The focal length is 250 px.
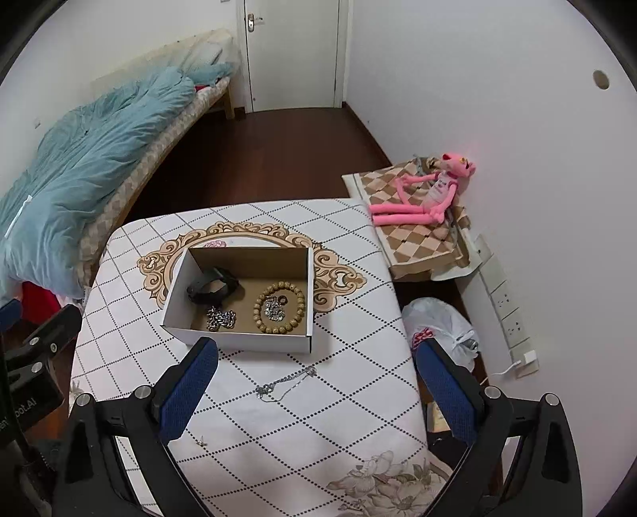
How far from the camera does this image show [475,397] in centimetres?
6.2

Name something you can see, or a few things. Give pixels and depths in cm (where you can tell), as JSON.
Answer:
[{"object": "wooden bead bracelet", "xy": [279, 308]}, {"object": "thin silver necklace", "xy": [285, 381]}, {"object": "pink plush toy", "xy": [426, 195], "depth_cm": 74.0}, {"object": "black band", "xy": [210, 286]}, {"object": "white plastic bag", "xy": [438, 325], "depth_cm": 62.7}, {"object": "open cardboard box", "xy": [241, 339], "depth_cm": 25.9}]

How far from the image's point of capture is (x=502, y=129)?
1.415 feet

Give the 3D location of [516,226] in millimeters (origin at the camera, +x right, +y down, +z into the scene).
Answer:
(517, -113, 470)

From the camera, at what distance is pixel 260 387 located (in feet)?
0.89

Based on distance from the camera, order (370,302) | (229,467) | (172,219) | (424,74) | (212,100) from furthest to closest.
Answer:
(212,100), (424,74), (172,219), (370,302), (229,467)

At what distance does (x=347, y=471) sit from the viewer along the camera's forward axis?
0.698 ft

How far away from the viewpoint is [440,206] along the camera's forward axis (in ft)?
2.06

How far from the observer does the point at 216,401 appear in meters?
0.26

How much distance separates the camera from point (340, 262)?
385 mm

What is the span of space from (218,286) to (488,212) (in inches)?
28.17

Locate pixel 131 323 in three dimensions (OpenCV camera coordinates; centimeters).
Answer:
(-29.9, 8.6, 30.8)

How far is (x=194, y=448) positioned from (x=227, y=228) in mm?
363

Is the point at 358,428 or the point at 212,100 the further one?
the point at 212,100

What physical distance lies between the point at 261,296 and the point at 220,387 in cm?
13.9

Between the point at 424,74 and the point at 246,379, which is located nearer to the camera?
the point at 246,379

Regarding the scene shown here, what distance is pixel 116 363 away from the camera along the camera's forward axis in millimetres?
267

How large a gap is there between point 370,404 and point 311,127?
1.91 m
